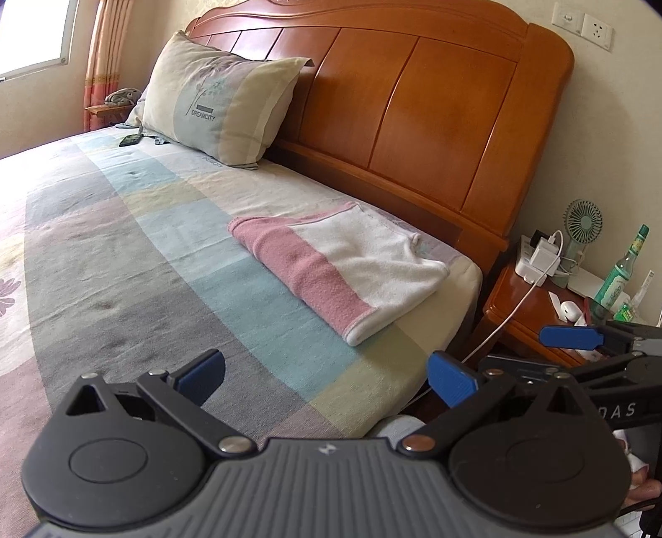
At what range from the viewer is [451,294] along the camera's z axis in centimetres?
53.4

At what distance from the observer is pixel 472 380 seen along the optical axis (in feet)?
0.336

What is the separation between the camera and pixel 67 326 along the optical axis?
296 millimetres

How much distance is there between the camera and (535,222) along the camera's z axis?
2.212 ft

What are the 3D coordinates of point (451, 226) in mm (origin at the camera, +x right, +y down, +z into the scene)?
(282, -101, 695)

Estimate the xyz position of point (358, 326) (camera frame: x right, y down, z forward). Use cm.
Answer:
(3.3, 6.9, 37.2)

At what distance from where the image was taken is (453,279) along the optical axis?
0.575m

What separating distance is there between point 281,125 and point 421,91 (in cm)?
44.9

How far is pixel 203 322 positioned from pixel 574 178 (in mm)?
842

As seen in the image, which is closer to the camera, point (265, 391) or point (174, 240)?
point (265, 391)

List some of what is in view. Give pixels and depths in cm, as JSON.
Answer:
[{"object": "bed", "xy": [120, 248], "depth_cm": 45.1}, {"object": "pink-and-white towel", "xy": [346, 269], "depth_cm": 44.2}]

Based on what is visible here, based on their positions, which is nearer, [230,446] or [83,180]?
[230,446]

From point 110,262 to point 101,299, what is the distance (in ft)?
0.300

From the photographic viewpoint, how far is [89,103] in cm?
147.9

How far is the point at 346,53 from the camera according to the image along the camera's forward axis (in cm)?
74.9

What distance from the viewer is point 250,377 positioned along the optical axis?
323 millimetres

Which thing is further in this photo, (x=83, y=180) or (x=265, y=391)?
(x=83, y=180)

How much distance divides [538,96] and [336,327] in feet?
2.166
